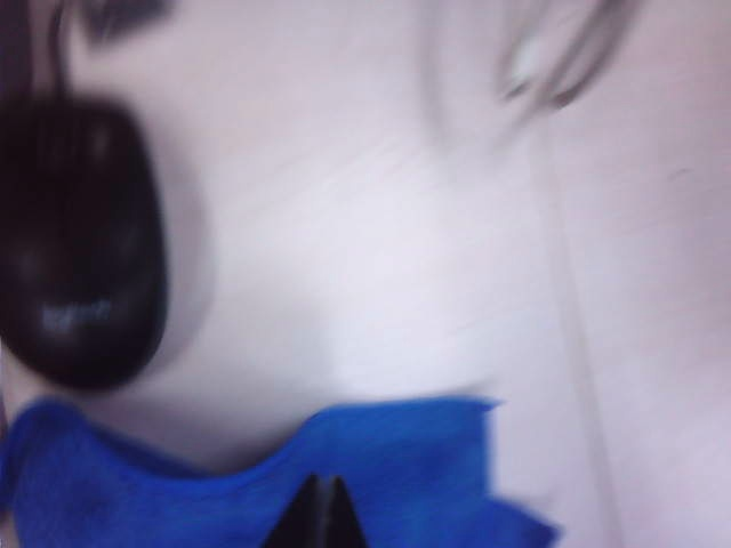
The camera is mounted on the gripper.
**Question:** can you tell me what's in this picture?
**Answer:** a blurry view of a pale tabletop with a black computer mouse on the left, a blue cloth along the bottom and some cable-like loops at the top right.

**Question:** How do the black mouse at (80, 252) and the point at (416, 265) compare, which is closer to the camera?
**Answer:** black mouse at (80, 252)

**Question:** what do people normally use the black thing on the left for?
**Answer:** moving a computer's pointer and clicking

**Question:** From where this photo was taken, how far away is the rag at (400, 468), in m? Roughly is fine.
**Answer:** 0.24

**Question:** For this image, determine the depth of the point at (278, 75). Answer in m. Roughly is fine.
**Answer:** 0.23

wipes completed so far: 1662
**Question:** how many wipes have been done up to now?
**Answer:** 1662 wipes

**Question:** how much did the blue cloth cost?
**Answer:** can't tell from the photo

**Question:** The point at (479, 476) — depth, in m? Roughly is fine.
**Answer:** 0.25

